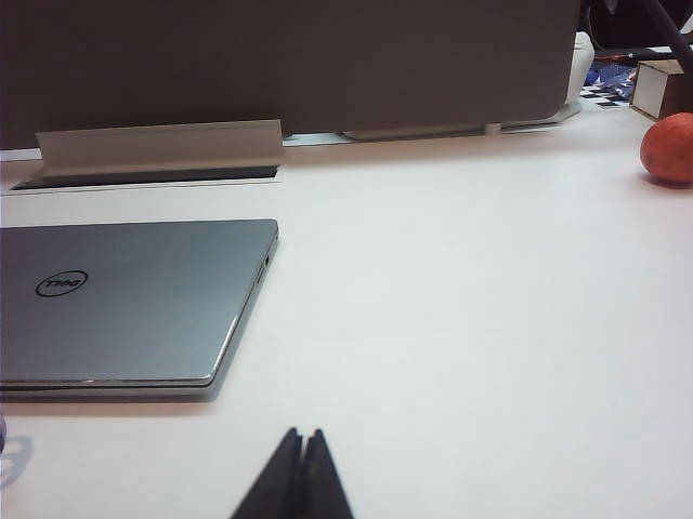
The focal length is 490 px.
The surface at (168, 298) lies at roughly 38 centimetres from the camera.
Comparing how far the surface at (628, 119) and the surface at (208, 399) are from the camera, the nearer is the surface at (208, 399).
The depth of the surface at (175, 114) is 74 centimetres.
